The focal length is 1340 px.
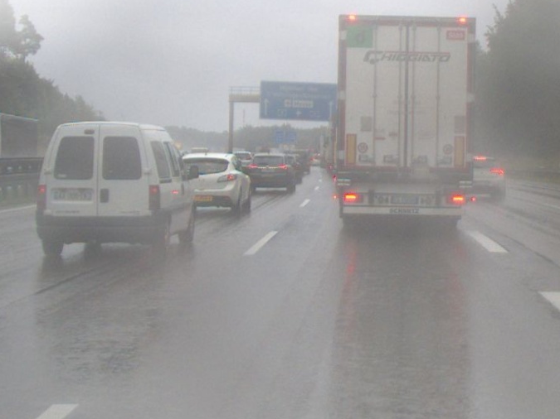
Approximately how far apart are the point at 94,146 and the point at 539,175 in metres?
9.45

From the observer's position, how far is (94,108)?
19051 mm

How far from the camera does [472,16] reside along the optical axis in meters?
24.8

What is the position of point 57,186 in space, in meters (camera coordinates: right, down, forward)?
(-3.06, -0.31, 19.02)

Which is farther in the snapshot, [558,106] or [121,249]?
[558,106]

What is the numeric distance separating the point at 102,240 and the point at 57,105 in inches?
74.2

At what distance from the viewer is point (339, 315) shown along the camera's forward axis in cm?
2513

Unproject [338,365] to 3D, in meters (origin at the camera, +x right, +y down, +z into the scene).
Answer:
(1.11, 2.79, 25.20)

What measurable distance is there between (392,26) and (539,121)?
3.26 meters

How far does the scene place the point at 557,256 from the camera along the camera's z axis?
80.7 feet

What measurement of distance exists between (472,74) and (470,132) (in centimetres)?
105

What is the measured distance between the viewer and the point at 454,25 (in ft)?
81.8

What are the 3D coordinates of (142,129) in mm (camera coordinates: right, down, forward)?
(-1914, -1076, 19031)

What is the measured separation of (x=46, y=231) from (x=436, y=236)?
8.60m

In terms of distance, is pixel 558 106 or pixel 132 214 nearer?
pixel 132 214

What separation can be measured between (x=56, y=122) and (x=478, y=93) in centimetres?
905

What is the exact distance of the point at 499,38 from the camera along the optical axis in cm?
2472

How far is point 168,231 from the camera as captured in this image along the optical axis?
1944 cm

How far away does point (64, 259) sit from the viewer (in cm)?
1902

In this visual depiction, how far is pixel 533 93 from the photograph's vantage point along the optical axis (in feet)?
80.8
